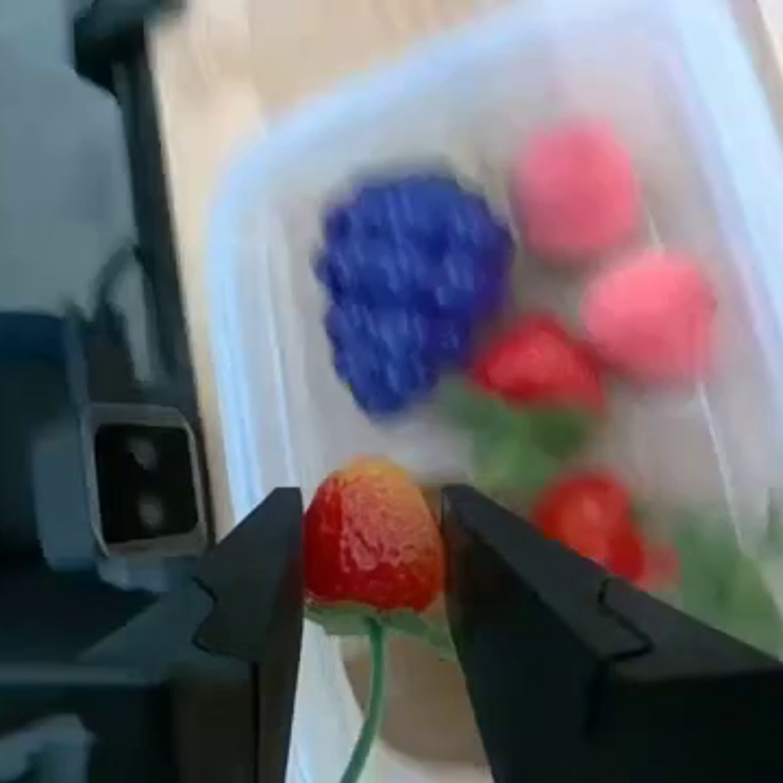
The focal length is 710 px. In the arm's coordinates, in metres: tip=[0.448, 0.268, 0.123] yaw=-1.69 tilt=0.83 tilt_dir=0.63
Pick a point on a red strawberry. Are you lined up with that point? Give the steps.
Red strawberry: pixel (370, 540)
Spot straight below the gripper: (375, 517)
Error right in the image ≈ 0.002 m
Error up in the image ≈ -0.004 m
Image right, in the arm's axes = (cos(yaw), sin(yaw)) = (cos(-1.69), sin(-1.69)) = (-0.119, -0.993)
Image up, in the arm's axes = (-sin(yaw), cos(yaw)) = (0.993, -0.119)
Move = error right × image right + error up × image up = 0.002 × (-0.119, -0.993) + (-0.004) × (0.993, -0.119) = (-0.004, -0.002) m
Target = tip + move = (0.448, 0.268) + (-0.004, -0.002) = (0.444, 0.266) m
Distance to move = √((-0.004)² + (-0.002)²) = 0.004 m
Lined up (within 0.02 m)? 0.004 < 0.02, so yes
